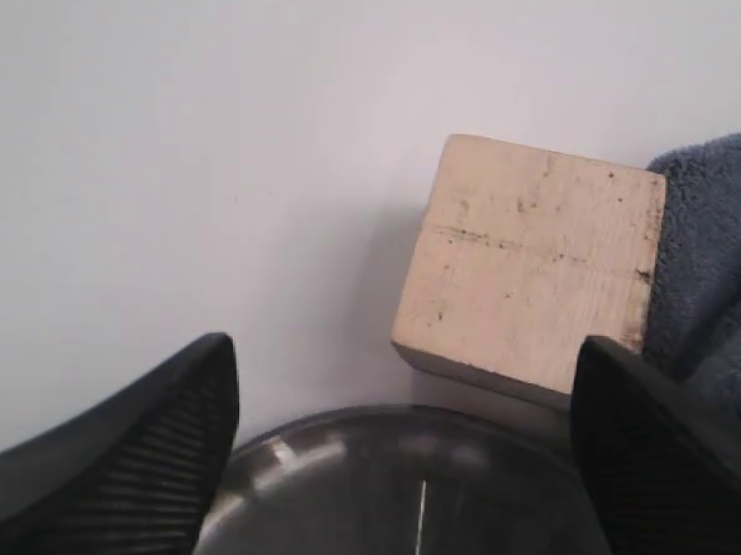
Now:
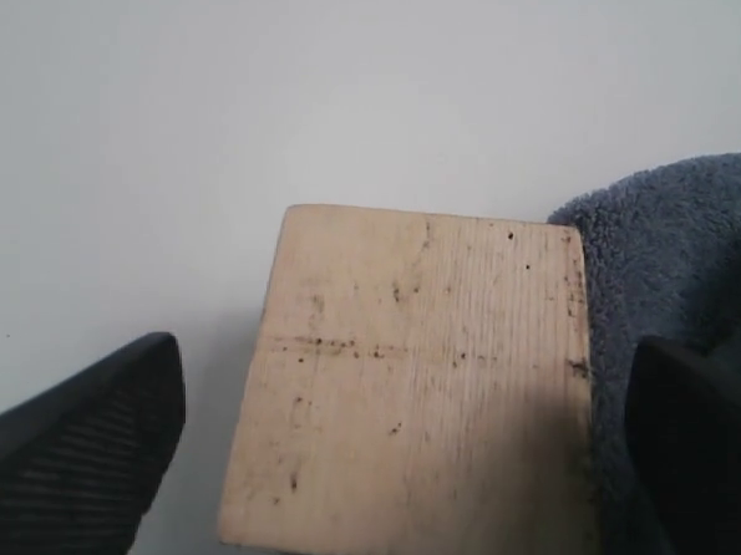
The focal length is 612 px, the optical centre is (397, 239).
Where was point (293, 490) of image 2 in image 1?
[439, 320]
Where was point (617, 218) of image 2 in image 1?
[703, 170]
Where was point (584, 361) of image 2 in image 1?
[649, 271]
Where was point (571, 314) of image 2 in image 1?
[646, 238]
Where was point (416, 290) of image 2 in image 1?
[534, 206]
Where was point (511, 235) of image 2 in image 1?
[611, 175]
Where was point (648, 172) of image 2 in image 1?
[740, 135]
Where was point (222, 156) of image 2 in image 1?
[392, 81]
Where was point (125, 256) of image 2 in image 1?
[316, 153]
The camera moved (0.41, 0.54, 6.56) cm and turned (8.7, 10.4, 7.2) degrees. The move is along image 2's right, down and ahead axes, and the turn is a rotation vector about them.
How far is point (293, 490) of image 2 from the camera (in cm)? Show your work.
In image 1: (439, 320)
Lens distortion: small
With the camera's turn undone = (439, 320) rotated by (-8.7, -10.4, -7.2) degrees = (343, 419)
Shift in y = 419 − 490 = -71 px
Pixels from centre = 419 − 239 = 180 px
Depth = (focal length × move down − pixels from centre × move ahead) / shift = (612 × 0.54 − 180 × 6.56) / (-71) = (330.48 − 1180.8) / (-71) = -850.32 / (-71) = 12.0 cm
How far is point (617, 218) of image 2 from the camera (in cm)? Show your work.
In image 1: (703, 170)
Lens distortion: small
With the camera's turn undone = (703, 170) rotated by (-8.7, -10.4, -7.2) degrees = (568, 236)
Shift in x = 568 − 617 = -49 px
Pixels from centre = 568 − 397 = 171 px
Depth = (focal length × move right − pixels from centre × move ahead) / shift = (612 × 0.41 − 171 × 6.56) / (-49) = (250.92 − 1121.76) / (-49) = -870.84 / (-49) = 17.8 cm
